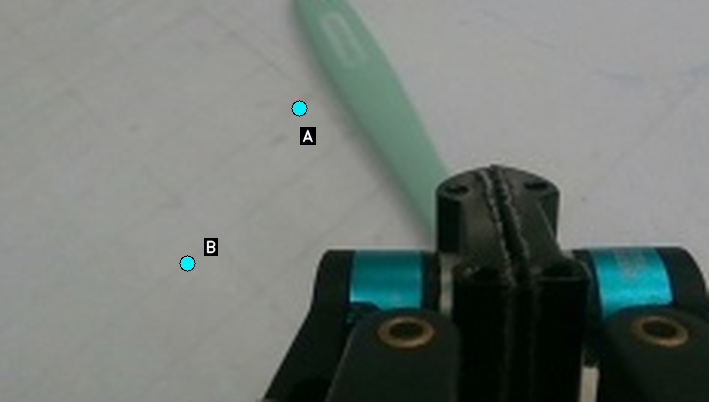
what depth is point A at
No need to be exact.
Point A has a depth from the camera of 0.19 meters.
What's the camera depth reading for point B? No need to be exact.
Measured from the camera, point B is 0.17 meters away.
